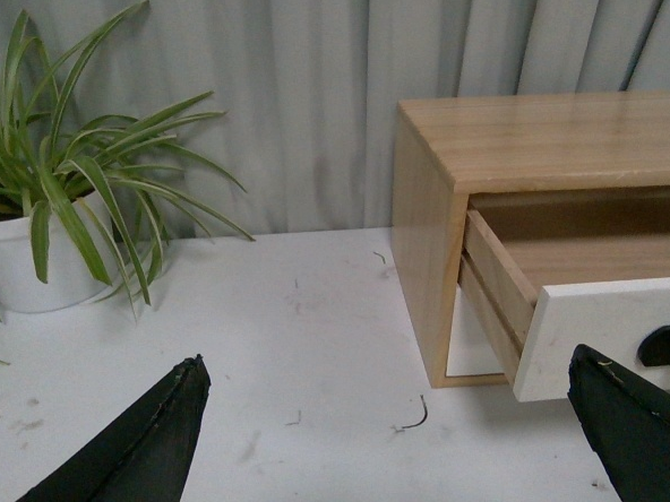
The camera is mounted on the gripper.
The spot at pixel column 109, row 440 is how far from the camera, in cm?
Around 7.2 centimeters.

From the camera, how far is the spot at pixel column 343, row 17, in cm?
It's 52.5 centimeters away.

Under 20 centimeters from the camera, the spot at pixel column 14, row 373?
no

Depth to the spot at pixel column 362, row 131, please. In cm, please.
59.9 centimeters.

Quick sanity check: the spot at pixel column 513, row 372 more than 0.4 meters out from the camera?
no

